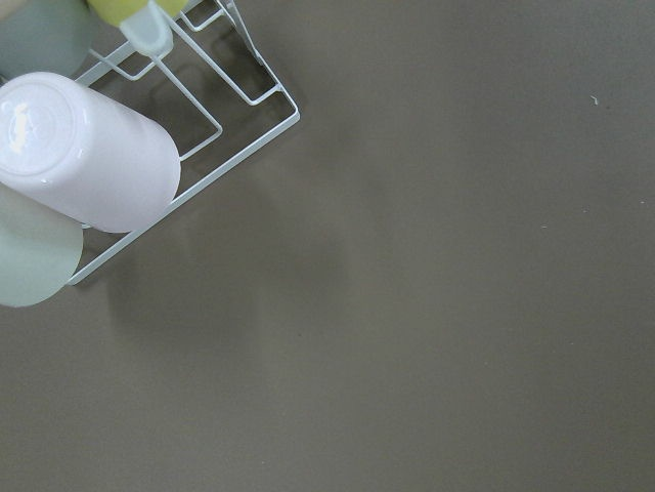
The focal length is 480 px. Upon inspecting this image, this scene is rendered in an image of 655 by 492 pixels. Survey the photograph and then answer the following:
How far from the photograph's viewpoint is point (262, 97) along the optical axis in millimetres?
369

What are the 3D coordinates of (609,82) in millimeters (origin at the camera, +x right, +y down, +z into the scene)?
(214, -127, 361)

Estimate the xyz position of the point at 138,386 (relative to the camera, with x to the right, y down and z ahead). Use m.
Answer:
(-0.147, 0.107, 0.369)

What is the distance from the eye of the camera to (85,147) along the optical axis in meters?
0.220

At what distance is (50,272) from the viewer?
279 mm

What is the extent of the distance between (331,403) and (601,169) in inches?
10.53

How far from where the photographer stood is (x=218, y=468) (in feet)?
1.177

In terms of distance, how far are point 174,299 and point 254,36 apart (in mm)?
221

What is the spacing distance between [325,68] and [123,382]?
29.4 cm

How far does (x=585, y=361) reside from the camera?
346 mm

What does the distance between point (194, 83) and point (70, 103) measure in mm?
181

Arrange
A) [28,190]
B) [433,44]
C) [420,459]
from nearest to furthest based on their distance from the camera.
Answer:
[28,190]
[420,459]
[433,44]

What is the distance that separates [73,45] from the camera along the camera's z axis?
0.300 meters

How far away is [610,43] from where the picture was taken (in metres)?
0.364

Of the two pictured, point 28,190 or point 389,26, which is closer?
point 28,190

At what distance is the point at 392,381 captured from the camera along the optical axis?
0.355m

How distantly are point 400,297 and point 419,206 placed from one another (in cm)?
7.1

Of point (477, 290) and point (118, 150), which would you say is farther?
point (477, 290)

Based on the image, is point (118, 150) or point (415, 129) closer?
point (118, 150)

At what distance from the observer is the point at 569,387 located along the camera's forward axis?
345 millimetres

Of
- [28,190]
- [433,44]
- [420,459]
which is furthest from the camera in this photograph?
[433,44]

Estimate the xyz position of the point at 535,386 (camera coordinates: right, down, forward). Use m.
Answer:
(0.151, 0.101, 0.347)

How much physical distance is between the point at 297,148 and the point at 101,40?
189 millimetres
